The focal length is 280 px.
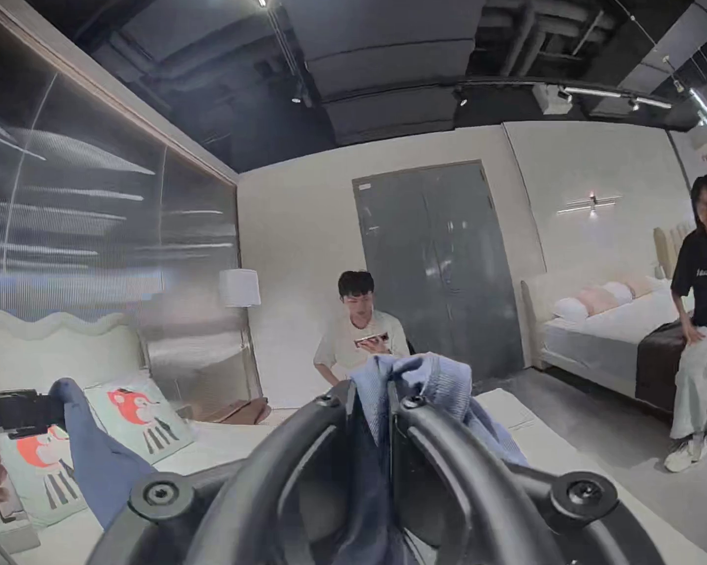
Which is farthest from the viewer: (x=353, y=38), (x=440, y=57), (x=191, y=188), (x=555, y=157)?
(x=555, y=157)

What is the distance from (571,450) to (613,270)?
9.118 feet

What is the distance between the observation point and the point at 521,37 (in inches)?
70.12

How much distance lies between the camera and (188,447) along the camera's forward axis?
0.98m

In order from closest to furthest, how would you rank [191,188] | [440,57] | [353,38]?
[353,38]
[440,57]
[191,188]

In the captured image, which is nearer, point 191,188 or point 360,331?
point 360,331

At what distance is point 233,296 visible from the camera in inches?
84.18

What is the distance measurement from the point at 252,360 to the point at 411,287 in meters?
1.83

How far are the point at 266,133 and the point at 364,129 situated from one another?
131.5cm

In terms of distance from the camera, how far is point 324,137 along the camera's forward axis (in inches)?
116.41

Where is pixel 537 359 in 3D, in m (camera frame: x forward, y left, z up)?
(2.368, -1.838, -0.823)

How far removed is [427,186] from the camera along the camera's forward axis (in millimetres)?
2751

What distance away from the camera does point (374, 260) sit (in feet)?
9.17

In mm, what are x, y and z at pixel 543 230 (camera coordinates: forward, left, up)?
(2518, -2039, 538)

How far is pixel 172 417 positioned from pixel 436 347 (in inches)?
91.47

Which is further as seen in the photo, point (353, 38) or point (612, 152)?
point (612, 152)

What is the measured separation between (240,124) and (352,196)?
197.3 cm

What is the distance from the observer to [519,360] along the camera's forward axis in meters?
2.53

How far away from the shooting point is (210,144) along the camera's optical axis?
10.594ft

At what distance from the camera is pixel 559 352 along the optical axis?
1.95 metres

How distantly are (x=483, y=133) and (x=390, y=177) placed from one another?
4.121 feet

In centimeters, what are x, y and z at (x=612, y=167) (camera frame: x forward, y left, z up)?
(235.3, -335.2, 145.2)

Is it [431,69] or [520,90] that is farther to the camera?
[520,90]
